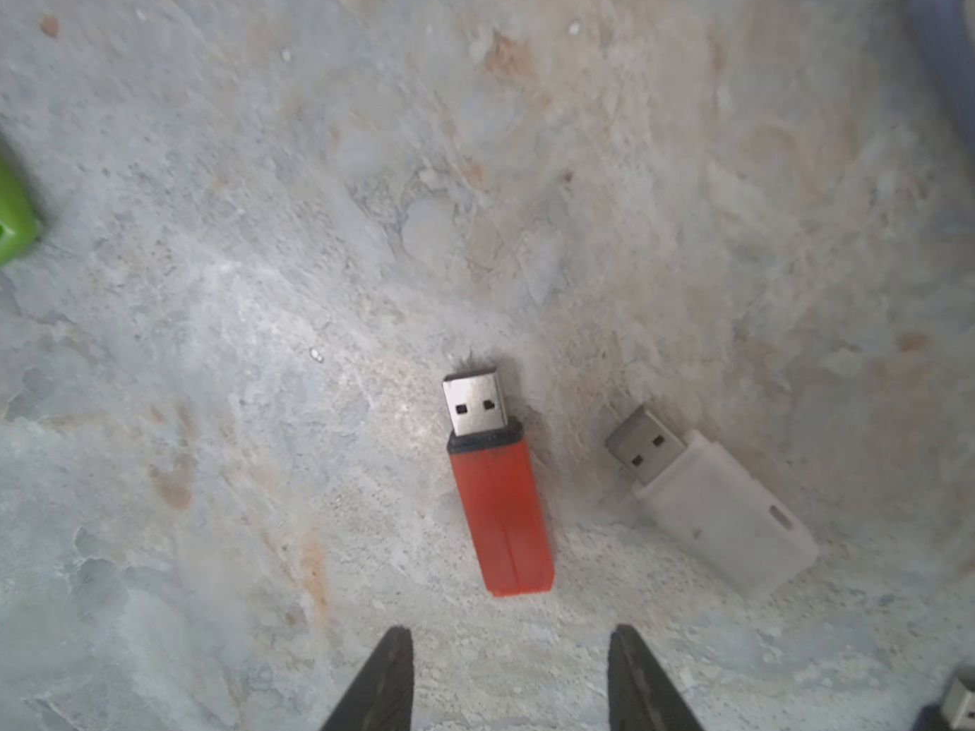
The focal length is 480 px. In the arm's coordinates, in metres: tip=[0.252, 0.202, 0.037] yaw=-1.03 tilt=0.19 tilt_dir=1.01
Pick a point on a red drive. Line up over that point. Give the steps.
Red drive: pixel (500, 506)
Going straight down, the gripper lands at: (520, 570)
Offset right in the image ≈ -0.005 m
Offset up in the image ≈ 0.016 m
Image right, in the arm's axes = (cos(yaw), sin(yaw)) = (cos(-1.03), sin(-1.03)) = (0.515, -0.857)
Image up, in the arm's axes = (-sin(yaw), cos(yaw)) = (0.857, 0.515)
Move = offset right · image right + offset up · image up = -0.005 · (0.515, -0.857) + 0.016 · (0.857, 0.515) = (0.011, 0.013) m
New position = tip + move = (0.252, 0.202) + (0.011, 0.013) = (0.263, 0.215) m
Distance to move = √(0.011² + 0.013²) = 0.017 m
Lined up before the move (within 0.02 m)? 0.017 < 0.02, so yes
